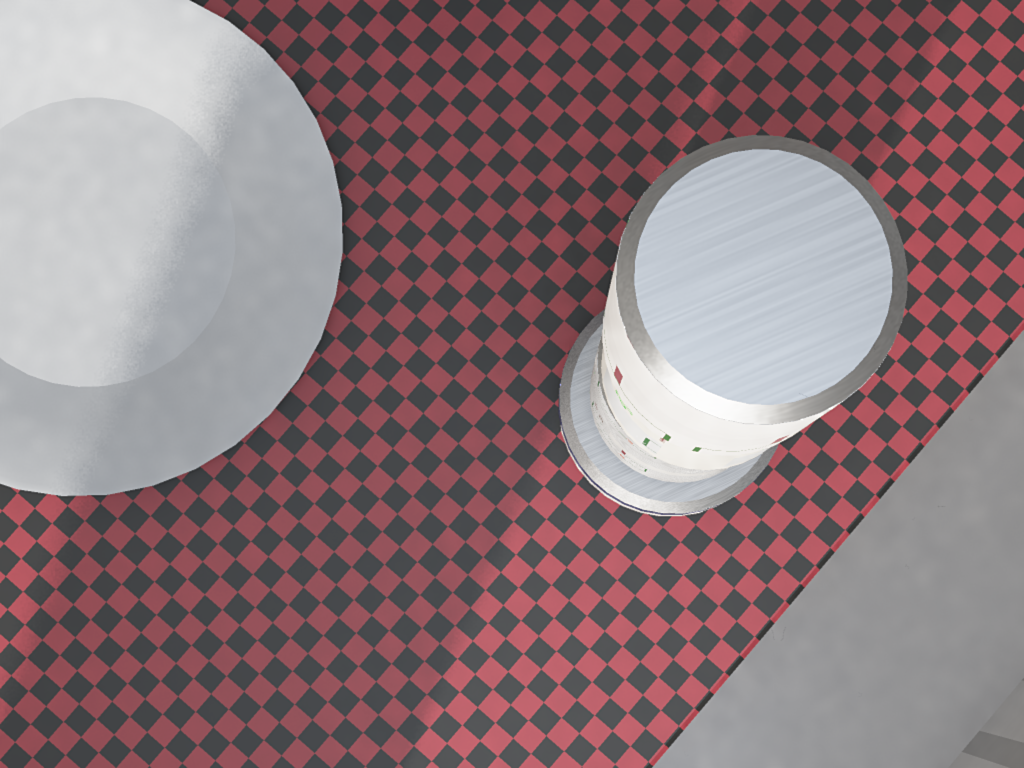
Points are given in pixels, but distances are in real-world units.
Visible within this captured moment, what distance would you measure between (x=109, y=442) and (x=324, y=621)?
10.6 centimetres

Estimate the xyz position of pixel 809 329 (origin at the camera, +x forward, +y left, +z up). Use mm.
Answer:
(560, -67, 12)

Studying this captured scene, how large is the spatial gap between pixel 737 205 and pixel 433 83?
42.6cm

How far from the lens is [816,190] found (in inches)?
22.16

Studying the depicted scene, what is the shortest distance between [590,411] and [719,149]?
0.37 m

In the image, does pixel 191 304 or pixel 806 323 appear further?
pixel 191 304

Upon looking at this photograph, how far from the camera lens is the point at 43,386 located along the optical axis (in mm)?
959

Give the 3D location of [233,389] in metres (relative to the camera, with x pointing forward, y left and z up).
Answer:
(0.949, 0.106, -0.002)

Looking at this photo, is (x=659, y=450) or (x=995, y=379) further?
(x=995, y=379)

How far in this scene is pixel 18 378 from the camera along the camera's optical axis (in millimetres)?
959

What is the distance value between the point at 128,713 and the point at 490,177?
0.25 meters

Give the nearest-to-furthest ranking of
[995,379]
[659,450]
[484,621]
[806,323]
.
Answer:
[806,323] < [659,450] < [484,621] < [995,379]

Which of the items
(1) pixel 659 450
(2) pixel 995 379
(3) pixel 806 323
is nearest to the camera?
(3) pixel 806 323

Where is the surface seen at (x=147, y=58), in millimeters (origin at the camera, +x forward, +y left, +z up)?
(964, 141, 126)

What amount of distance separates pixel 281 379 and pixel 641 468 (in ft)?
0.48

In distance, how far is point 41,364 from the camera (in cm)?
96.1

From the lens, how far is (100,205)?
0.97 meters

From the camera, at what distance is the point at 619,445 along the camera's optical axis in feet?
2.85

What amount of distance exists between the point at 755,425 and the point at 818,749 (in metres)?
1.02

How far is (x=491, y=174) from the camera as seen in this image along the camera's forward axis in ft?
3.18

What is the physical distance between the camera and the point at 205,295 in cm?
96.3

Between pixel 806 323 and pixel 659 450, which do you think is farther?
pixel 659 450

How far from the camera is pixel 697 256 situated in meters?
0.56
